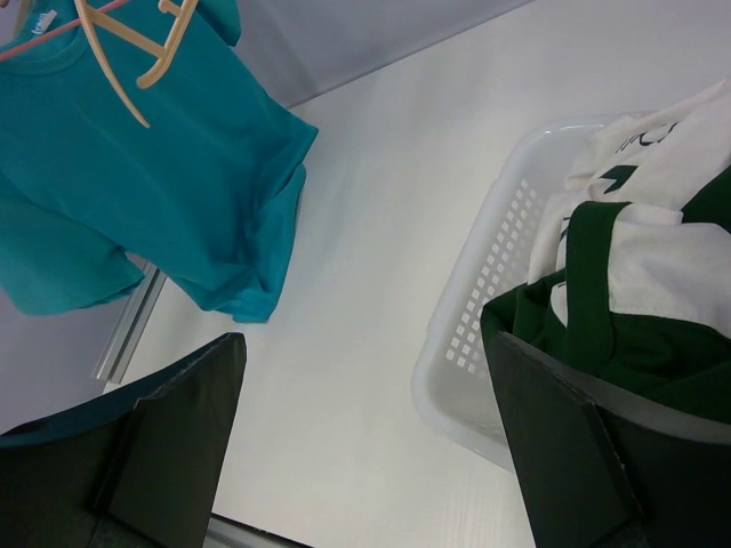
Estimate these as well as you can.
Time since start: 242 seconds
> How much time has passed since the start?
242 seconds
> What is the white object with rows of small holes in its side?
A plastic basket
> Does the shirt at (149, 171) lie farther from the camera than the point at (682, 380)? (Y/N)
Y
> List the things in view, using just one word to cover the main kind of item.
Clothes
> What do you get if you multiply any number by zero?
Any number multiplied by zero is zero.
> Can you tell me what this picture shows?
A gripper is above a white table, with a teal shirt on a wooden hanger on the left and a white basket holding green and white clothing on the right.
